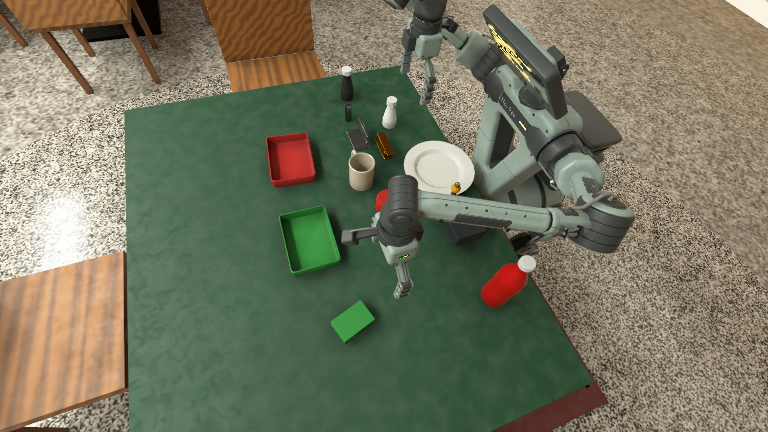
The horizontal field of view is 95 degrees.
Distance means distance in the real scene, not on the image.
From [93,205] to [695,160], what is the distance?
12.006 feet

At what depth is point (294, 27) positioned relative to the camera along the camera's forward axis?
69.27 inches

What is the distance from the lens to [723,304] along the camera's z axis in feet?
6.00

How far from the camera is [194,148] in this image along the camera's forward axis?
1.11 meters

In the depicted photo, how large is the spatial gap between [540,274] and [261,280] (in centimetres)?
146.6

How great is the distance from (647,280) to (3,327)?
2.67 m

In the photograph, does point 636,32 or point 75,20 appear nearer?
point 75,20

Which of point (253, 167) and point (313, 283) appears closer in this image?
point (313, 283)

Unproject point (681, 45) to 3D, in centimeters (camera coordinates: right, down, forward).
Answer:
(264.6, -151.7, 312.9)

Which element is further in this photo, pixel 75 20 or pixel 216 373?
pixel 75 20

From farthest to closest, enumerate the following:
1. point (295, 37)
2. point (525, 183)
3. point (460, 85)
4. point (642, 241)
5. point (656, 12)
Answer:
point (656, 12) → point (460, 85) → point (642, 241) → point (295, 37) → point (525, 183)

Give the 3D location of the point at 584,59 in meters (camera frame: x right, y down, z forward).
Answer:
(1.644, -1.284, 2.885)

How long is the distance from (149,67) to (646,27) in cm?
410.4

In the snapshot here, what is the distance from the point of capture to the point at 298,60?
184.6 centimetres

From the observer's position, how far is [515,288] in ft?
2.62

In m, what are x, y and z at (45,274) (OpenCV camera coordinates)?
(-1.117, 0.193, 1.161)

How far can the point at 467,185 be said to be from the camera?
1104 mm

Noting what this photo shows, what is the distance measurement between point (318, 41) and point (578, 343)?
2623 mm

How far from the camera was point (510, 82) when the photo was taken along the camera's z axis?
96.5 centimetres

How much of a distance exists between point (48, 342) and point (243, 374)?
744 millimetres

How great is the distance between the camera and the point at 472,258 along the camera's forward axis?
0.99 meters

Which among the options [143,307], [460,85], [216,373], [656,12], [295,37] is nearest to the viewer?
[216,373]

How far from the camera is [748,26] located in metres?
3.42
